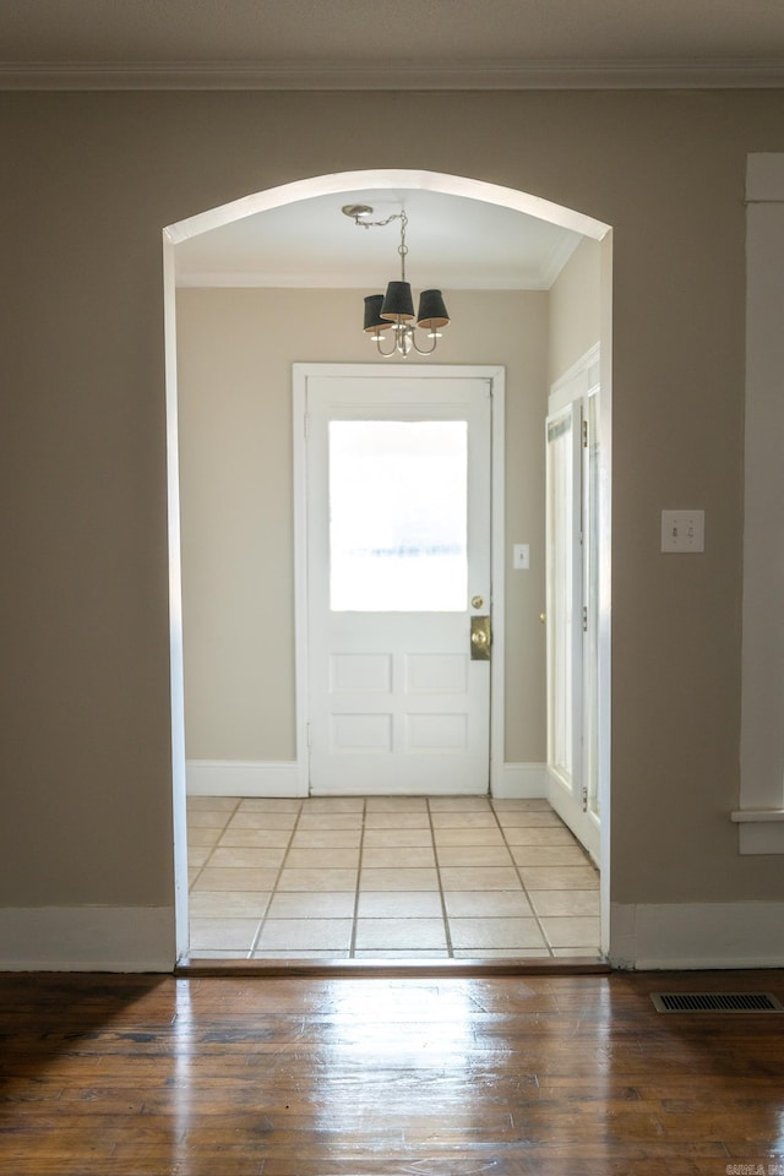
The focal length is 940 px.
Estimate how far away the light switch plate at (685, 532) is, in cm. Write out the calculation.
Edge pixels: (660, 532), (704, 532)
True size ≈ 13.0 cm
Size in the image = 704 - 660 = 44 px
Depth = focal length * true size / size in the image = 940 * 13.0 / 44 = 277.7 cm
